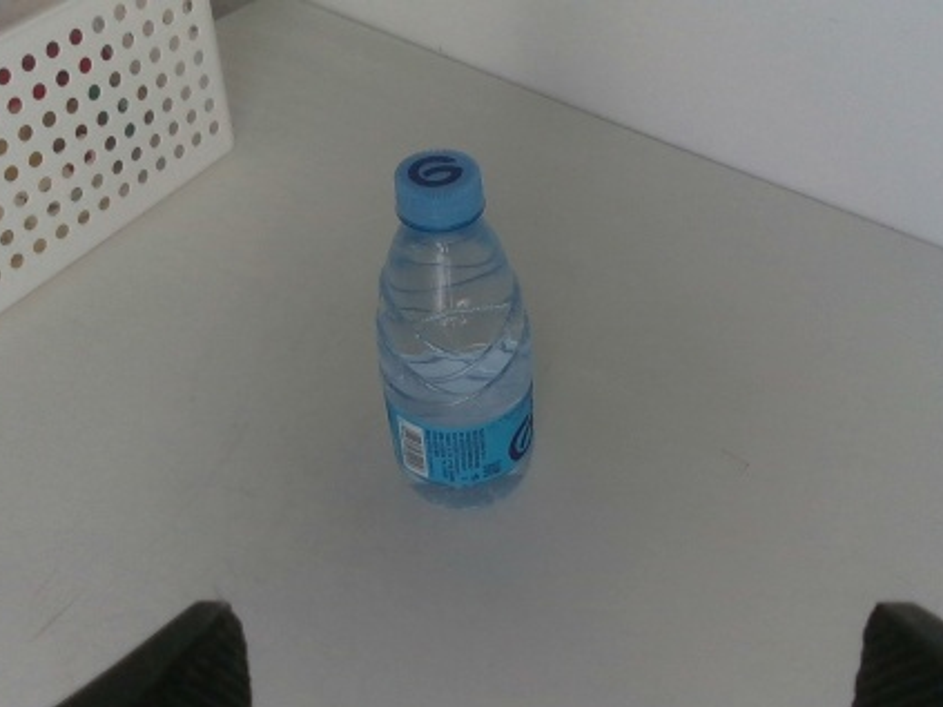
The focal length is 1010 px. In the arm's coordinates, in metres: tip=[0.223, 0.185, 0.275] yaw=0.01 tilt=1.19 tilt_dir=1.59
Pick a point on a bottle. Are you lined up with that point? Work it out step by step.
Bottle: pixel (453, 335)
Where the gripper would land, going straight down: below the image
Error right in the image ≈ -0.028 m
Error up in the image ≈ 0.231 m
Image right, in the arm's axes = (cos(yaw), sin(yaw)) = (cos(0.01), sin(0.01)) = (1.000, 0.010)
Image up, in the arm's axes = (-sin(yaw), cos(yaw)) = (-0.010, 1.000)
Move = error right × image right + error up × image up = -0.028 × (1.000, 0.010) + 0.231 × (-0.010, 1.000) = (-0.030, 0.231) m
Goal = tip + move = (0.223, 0.185) + (-0.030, 0.231) = (0.193, 0.416) m
Distance to move = √((-0.030)² + 0.231²) = 0.233 m
Lined up (within 0.02 m)? 0.233 ≥ 0.02, so no
